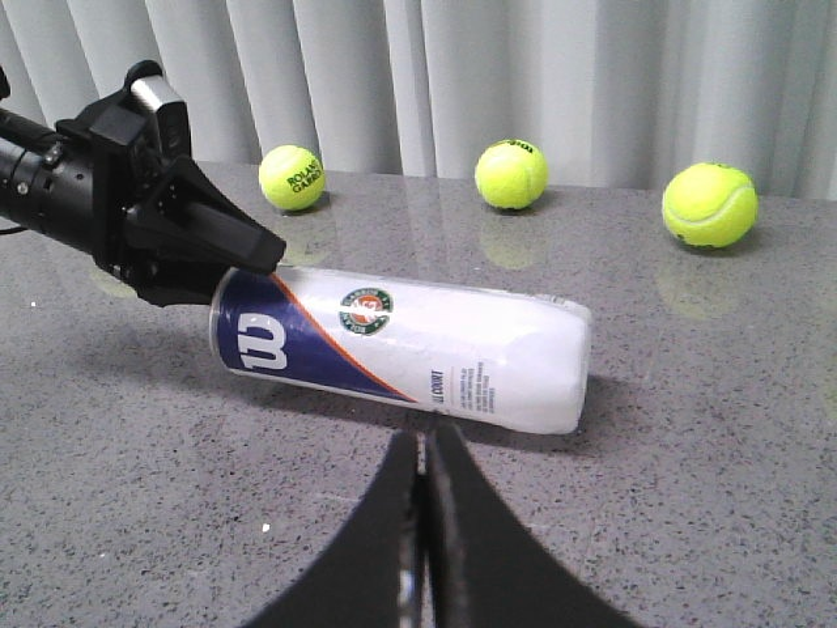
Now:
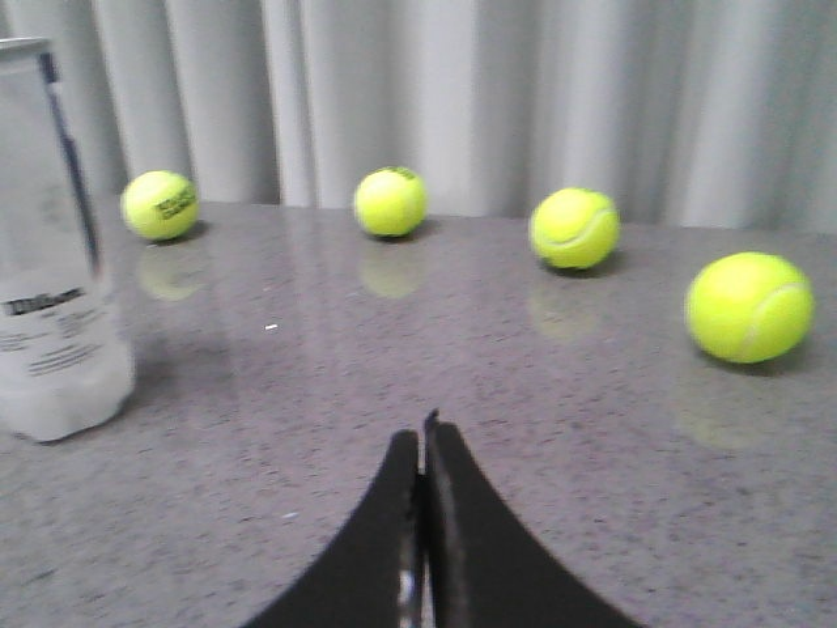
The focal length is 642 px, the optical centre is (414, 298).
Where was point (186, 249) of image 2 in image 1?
[316, 219]
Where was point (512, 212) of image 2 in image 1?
[638, 183]
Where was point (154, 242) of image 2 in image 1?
[287, 213]
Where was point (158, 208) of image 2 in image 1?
[290, 181]
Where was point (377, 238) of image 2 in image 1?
[499, 210]
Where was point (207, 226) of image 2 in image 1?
[333, 197]
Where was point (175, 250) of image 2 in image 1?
[307, 220]
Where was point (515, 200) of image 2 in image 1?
[641, 171]
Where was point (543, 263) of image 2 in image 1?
[675, 240]
